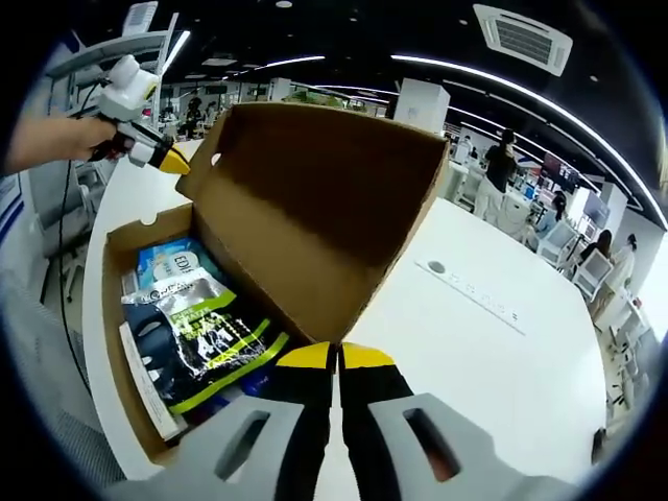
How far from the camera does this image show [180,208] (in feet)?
0.870

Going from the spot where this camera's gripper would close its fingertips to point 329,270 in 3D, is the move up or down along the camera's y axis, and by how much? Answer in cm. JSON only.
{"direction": "up", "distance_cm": 3.8}

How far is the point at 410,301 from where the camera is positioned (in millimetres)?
329

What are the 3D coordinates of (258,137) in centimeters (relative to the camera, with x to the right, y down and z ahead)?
(-9.9, -14.1, 24.6)

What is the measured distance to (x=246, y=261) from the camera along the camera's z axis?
202 mm

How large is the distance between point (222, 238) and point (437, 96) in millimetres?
5742

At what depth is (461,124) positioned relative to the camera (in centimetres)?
482.2

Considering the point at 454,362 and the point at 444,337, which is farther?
the point at 444,337

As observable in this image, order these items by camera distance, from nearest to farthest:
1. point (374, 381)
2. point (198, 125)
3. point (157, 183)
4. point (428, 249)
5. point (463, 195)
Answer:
point (374, 381) → point (428, 249) → point (157, 183) → point (463, 195) → point (198, 125)

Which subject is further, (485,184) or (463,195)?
(463,195)

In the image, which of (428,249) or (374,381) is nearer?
(374,381)

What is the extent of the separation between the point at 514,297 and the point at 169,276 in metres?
0.648

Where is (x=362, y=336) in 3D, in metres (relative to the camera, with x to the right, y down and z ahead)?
(0.035, 0.113, 0.261)

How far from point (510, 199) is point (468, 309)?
2.617m

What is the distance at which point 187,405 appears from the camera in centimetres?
9.2

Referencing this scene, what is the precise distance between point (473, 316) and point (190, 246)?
47.7 centimetres

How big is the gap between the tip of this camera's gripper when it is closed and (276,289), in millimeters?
82

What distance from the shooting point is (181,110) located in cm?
390.4

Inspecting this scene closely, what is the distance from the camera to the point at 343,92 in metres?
5.461

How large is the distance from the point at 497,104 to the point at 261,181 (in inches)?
231.25

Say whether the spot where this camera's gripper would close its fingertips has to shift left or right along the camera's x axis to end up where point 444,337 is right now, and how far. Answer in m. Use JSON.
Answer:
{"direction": "right", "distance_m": 0.148}

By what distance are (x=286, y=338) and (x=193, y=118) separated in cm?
647.9

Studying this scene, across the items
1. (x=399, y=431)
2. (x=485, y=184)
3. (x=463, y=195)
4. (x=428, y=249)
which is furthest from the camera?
(x=463, y=195)

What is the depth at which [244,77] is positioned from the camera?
15.168ft

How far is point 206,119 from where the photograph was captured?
13.856 ft

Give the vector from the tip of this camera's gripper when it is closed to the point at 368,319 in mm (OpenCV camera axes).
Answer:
(35, 44, 158)

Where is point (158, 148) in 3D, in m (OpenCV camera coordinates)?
(-0.230, -0.128, 0.195)
